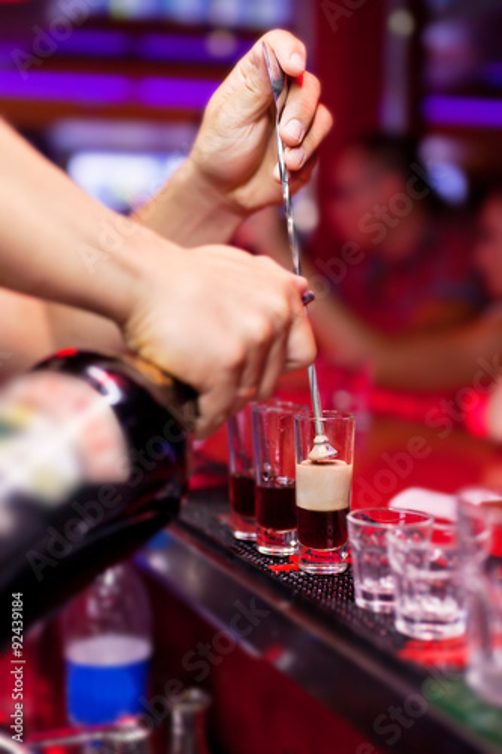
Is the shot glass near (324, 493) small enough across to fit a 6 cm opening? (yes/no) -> yes
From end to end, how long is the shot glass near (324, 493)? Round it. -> 10 cm
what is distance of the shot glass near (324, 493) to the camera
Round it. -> 94 cm
